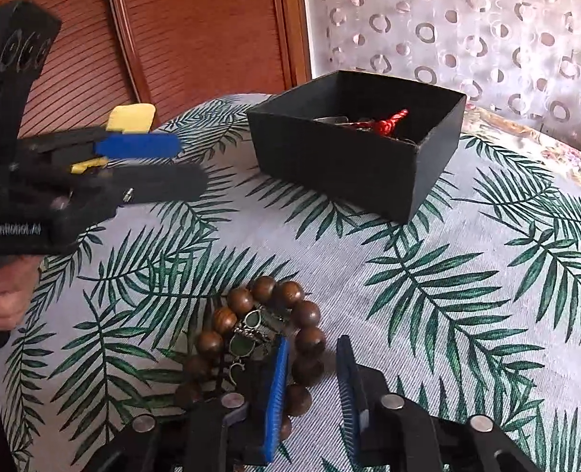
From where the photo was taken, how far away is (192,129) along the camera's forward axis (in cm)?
35.4

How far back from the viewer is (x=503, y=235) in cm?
15.4

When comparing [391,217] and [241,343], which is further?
[391,217]

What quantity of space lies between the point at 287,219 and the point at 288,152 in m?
0.05

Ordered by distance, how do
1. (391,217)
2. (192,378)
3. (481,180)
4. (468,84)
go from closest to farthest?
(192,378)
(391,217)
(481,180)
(468,84)

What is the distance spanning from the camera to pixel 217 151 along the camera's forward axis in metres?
0.29

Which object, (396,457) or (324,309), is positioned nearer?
(396,457)

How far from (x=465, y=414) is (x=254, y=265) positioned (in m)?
0.14

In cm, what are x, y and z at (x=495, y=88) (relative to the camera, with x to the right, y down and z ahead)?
(125.2, -99.6, 134.5)

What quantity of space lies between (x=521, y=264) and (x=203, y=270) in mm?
195

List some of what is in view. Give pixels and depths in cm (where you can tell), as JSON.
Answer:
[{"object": "brown wooden bead bracelet", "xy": [309, 316]}, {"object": "cloth", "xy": [528, 333], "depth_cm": 10.6}]

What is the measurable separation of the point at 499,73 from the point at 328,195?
1924mm

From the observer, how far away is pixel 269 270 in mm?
163

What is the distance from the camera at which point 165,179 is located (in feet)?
0.38

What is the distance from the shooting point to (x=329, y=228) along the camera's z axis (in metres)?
0.18

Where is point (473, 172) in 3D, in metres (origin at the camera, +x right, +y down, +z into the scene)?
(0.149, -0.057, 0.204)

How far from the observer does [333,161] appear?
17.7cm

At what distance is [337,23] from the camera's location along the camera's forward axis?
172.1 cm
